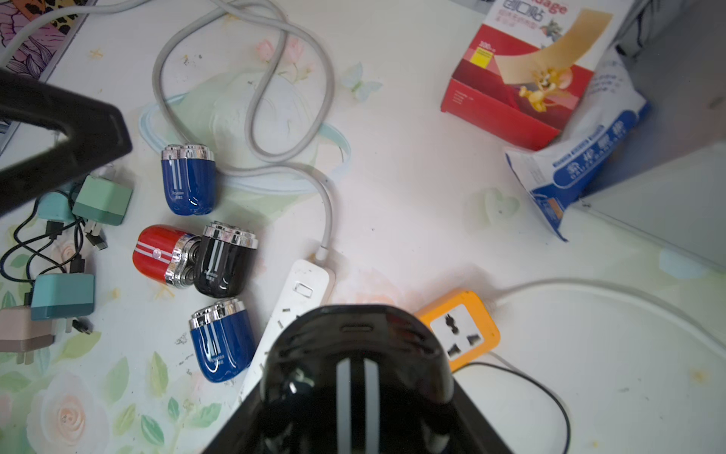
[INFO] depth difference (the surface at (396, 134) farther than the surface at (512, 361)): 1.6 in
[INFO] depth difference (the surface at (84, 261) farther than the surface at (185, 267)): 1.6 in
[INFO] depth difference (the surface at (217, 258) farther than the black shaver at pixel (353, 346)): 7.4 in
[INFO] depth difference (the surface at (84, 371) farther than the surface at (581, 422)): 2.8 in
